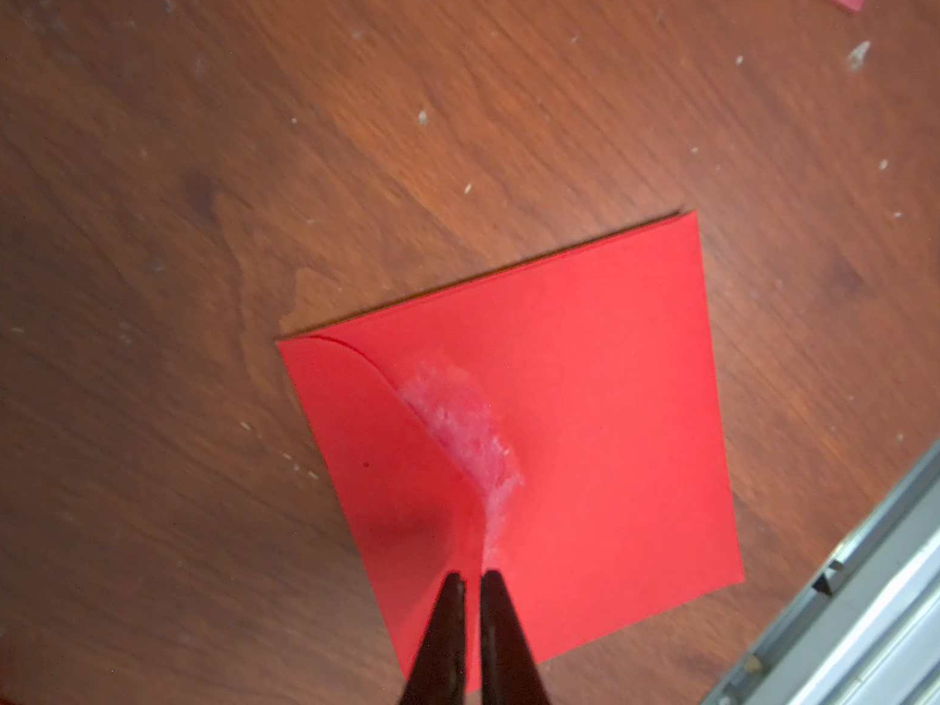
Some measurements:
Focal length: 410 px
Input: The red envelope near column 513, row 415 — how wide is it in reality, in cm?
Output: 11.0cm.
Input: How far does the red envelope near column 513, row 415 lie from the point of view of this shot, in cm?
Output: 11.0cm.
